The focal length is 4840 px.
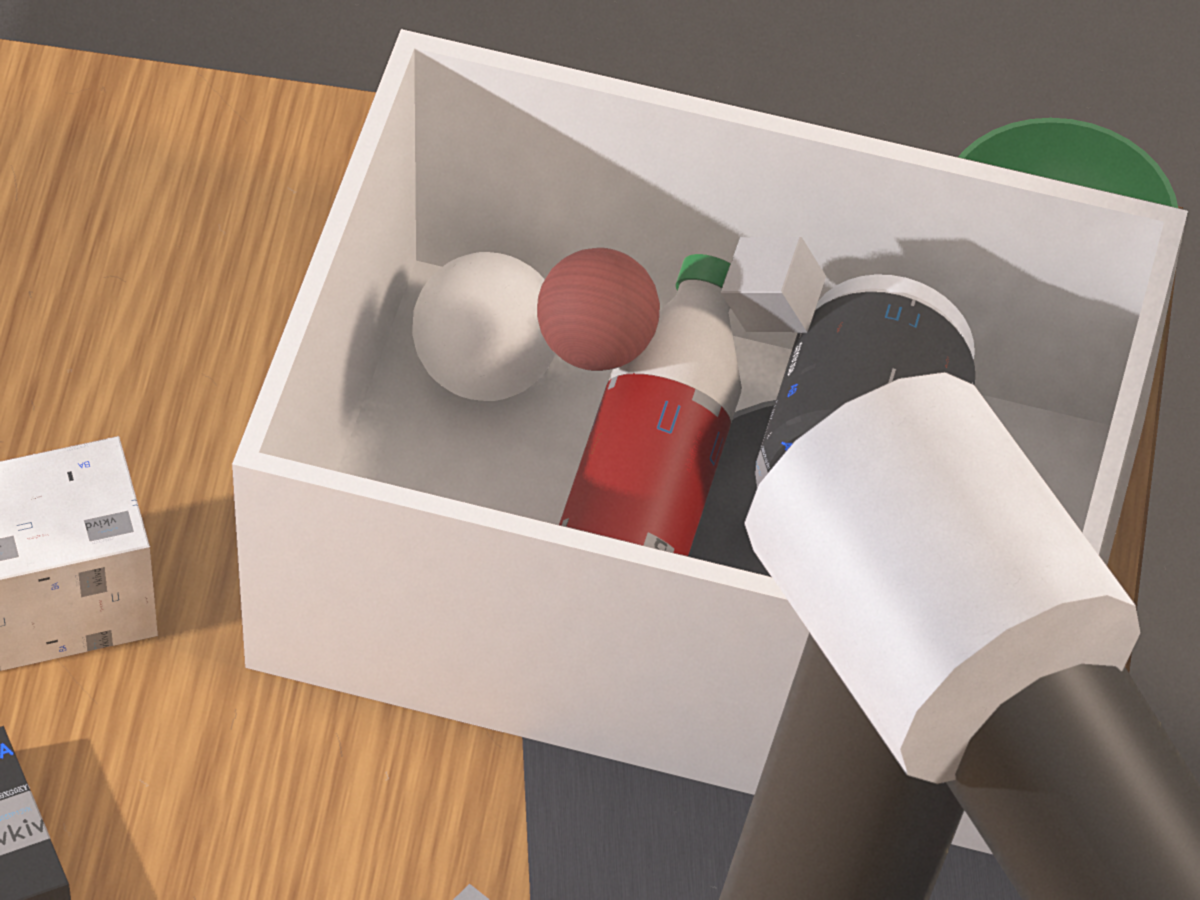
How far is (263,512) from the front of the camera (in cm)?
217.0

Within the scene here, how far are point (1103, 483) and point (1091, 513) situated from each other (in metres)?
0.017

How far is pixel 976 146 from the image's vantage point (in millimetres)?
2418

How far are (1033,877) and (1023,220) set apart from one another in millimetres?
674

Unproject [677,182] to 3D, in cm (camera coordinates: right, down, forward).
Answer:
(3.7, -12.8, 231.1)

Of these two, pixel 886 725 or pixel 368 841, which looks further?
pixel 368 841

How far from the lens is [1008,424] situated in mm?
2373

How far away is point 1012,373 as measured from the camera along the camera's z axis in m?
2.361

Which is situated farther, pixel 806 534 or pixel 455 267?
pixel 455 267

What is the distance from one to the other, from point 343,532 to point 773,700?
0.208 meters

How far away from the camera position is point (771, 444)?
2200mm

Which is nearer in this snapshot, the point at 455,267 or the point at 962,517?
the point at 962,517

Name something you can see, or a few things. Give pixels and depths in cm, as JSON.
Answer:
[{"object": "ball", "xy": [482, 327], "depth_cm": 231.7}, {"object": "bottle", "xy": [663, 423], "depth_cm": 222.6}]

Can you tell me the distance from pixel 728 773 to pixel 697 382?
0.597ft

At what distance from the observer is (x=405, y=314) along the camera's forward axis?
2.401 metres

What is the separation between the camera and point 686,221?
2.334 m

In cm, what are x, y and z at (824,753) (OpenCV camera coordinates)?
(7.8, 10.5, 167.0)

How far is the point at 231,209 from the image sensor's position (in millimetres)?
2440
